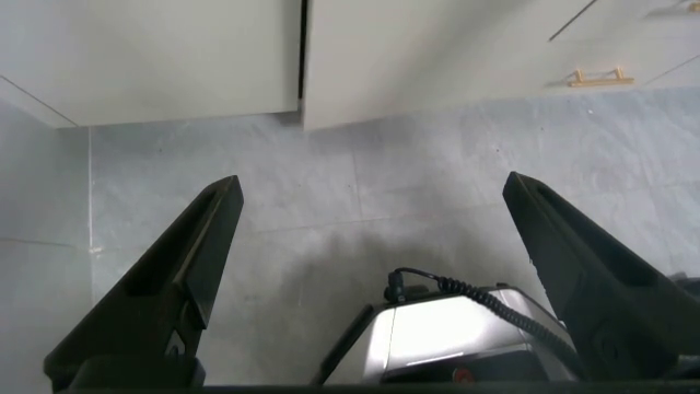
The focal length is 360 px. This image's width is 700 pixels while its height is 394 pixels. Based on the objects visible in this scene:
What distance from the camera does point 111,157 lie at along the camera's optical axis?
77.2cm

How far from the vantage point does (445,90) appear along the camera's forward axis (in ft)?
2.460

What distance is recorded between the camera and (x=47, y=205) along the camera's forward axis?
60.9 cm

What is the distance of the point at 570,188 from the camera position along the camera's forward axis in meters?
0.943

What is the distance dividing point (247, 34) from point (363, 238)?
51.1 cm

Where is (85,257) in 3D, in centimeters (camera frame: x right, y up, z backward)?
(-54.2, -11.8, -71.3)

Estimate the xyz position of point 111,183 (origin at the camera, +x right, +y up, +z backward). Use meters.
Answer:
(-0.523, 0.037, -0.764)

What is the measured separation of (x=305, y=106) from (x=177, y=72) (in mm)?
255

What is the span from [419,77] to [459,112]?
29.6cm

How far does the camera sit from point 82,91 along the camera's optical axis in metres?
0.544

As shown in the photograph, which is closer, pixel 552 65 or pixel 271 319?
pixel 552 65

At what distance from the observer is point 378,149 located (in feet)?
2.873

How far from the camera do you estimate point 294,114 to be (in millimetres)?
852

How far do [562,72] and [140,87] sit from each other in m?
0.805

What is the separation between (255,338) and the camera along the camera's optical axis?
77.3 cm

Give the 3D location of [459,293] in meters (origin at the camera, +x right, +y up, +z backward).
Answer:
(0.189, -0.159, -0.595)

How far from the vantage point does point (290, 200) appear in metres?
0.825

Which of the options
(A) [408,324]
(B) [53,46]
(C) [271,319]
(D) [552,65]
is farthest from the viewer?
(C) [271,319]

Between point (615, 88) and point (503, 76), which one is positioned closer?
point (503, 76)

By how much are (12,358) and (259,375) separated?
0.421m

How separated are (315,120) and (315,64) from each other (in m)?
0.234

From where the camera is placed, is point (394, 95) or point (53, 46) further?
point (394, 95)

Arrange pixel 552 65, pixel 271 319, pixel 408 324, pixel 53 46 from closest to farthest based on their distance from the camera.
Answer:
pixel 53 46 → pixel 408 324 → pixel 552 65 → pixel 271 319
